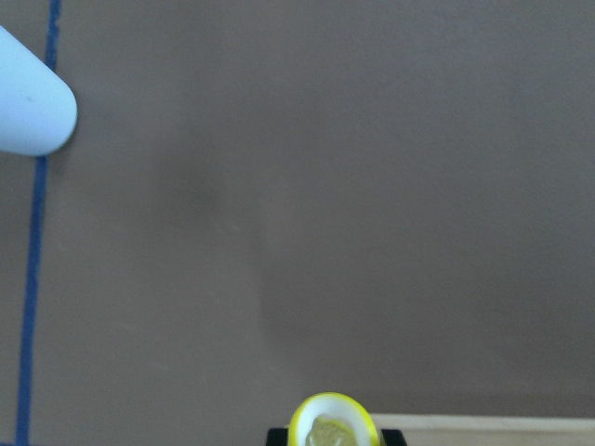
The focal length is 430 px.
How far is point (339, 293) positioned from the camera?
10.40 inches

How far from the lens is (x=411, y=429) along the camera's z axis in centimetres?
23.5

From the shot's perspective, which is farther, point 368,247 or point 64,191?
point 64,191

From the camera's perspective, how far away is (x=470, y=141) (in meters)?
0.261

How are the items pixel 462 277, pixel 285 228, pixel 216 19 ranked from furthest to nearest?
1. pixel 216 19
2. pixel 285 228
3. pixel 462 277

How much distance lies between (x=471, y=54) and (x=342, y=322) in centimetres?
18.4

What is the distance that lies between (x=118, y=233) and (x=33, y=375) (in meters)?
0.113

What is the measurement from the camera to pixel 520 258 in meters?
0.250

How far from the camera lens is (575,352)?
0.786 feet

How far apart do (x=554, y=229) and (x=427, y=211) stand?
0.236 feet

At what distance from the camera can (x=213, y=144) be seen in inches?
11.31

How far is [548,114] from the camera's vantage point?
25.5 centimetres

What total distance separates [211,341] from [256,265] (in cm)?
5.6

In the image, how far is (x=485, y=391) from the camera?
244 mm

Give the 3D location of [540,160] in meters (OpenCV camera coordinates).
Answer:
(0.143, -0.036, 0.253)

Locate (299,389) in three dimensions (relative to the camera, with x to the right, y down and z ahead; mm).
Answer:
(1, 102, 262)

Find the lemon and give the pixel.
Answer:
(334, 429)

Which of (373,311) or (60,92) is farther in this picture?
(60,92)
